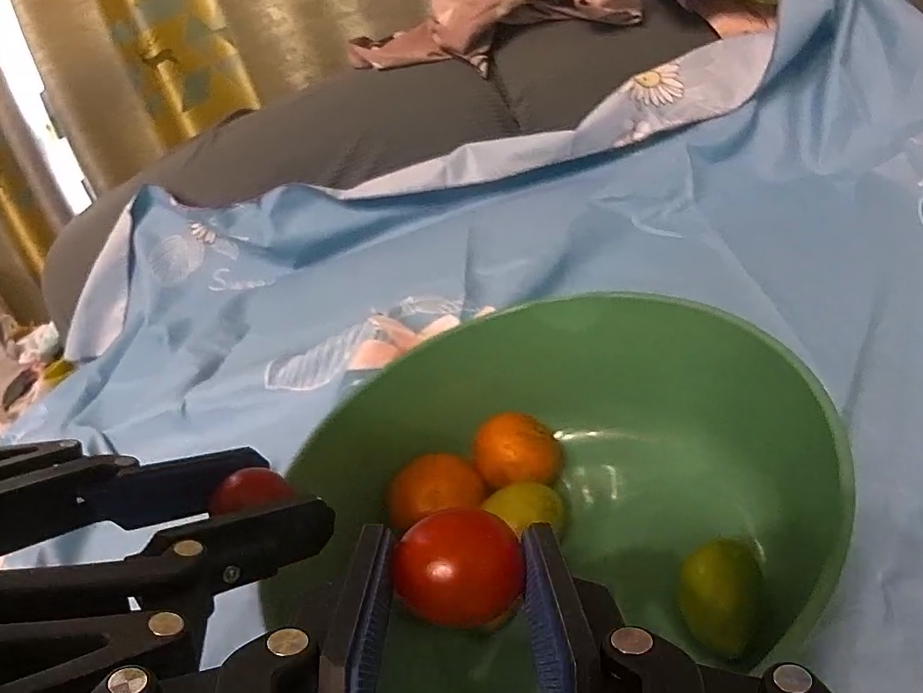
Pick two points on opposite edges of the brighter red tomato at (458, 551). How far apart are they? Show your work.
True span ≈ 2.5 cm
Edges: (458, 508), (458, 627)
Span in pixels = 627 - 508 = 119 px
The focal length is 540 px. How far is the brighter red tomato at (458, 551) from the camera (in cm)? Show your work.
Distance = focal length * true span / span in pixels = 540 * 2.5 / 119 = 11.3 cm
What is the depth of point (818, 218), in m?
0.371
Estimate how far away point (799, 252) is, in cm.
34.3
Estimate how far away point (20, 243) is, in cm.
98.2
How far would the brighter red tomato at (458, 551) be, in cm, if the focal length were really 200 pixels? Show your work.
Distance = focal length * true span / span in pixels = 200 * 2.5 / 119 = 4.2 cm
